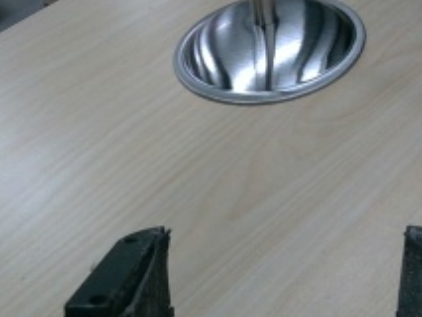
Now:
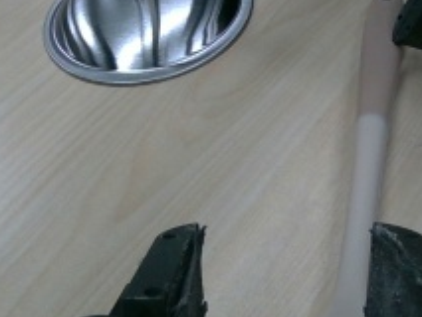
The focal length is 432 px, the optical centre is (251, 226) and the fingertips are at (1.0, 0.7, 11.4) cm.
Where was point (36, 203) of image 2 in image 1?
[159, 198]
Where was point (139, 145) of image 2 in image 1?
[254, 156]
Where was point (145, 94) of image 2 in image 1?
[262, 113]
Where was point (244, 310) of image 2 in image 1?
[350, 309]
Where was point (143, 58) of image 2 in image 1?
[257, 83]
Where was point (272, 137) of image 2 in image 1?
[380, 157]
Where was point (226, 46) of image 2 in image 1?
[339, 76]
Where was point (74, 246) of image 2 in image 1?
[191, 238]
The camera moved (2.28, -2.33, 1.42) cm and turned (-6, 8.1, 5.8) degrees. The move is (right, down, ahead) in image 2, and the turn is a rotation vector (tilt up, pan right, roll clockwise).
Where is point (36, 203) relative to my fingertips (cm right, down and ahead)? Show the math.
In image 1: (159, 198)
Lens distortion: small
Corrected for the turn = (159, 198) rotated by (6, -8.1, -5.8) degrees = (86, 163)
Parallax in x = 86 - 36 = 50 px
Pixels from centre = 86 - 251 = -165 px
Depth = (focal length × move right - pixels from centre × move ahead) / parallax = (432 × 2.28 - (-165) × 1.42) / 50 = (984.96 - (-234.3)) / 50 = 1219.26 / 50 = 24.4 cm
Right of the camera ≈ -12.3 cm
Down from the camera ≈ -1.3 cm
From the fingertips = (right, down, depth) - fingertips = (-12.3, -1.3, 24.4) - (1.0, 0.7, 11.4) = (-13.3, -2.0, 13.0) cm
Would closing now pinch that exact spot? no
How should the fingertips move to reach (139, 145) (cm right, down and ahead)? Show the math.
In image 1: (254, 156)
Lens distortion: small
Corrected for the turn = (254, 156) rotated by (6, -8.1, -5.8) degrees = (182, 111)
Parallax in x = 182 - 139 = 43 px
Pixels from centre = 182 - 251 = -69 px
Depth = (focal length × move right - pixels from centre × move ahead) / parallax = (432 × 2.28 - (-69) × 1.42) / 43 = (984.96 - (-97.98)) / 43 = 1082.94 / 43 = 25.2 cm
Right of the camera = (x - centre x) × depth / focal length = (139 - 251) × 25.2 / 432 = -6.5 cm
Down from the camera = (y - centre y) × depth / focal length = (145 - 226) × 25.2 / 432 = -4.7 cm
From the fingertips = (right, down, depth) - fingertips = (-6.5, -4.7, 25.2) - (1.0, 0.7, 11.4) = (-7.5, -5.4, 13.8) cm
Would closing now pinch that exact spot? no
